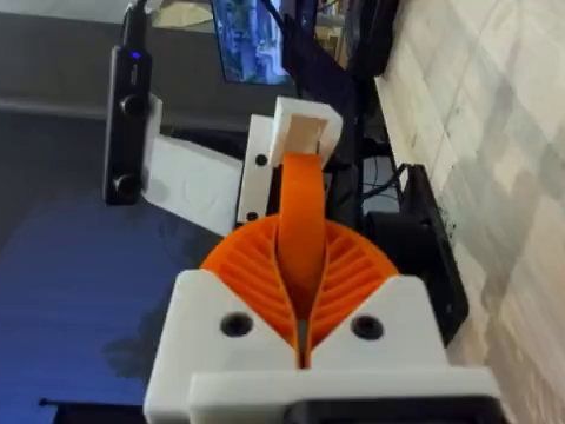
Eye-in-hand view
Operator: What's nearer the camera in this picture, the spot at <172, 346> or the spot at <87, 59>?
Robot: spot at <172, 346>
Operator: How far apart, point to point, are the spot at <87, 59> and the spot at <231, 32>, in cm? A rough figure will do. Number only.
Robot: 176
Operator: Work out how far the spot at <150, 266> is from the camera's viewpoint. I need it in cm. A rough figure will do. Number only.
Robot: 236
Operator: Which object lies further away from the lens, the spot at <80, 35> or the spot at <333, 384>?
Robot: spot at <80, 35>
Operator: Kindly provide the distance between the spot at <150, 266> and the spot at <333, 384>. I need it in cm. A rough figure will do. Number only.
Robot: 238
Operator: The spot at <231, 32> closer than the spot at <452, 272>?
Robot: no
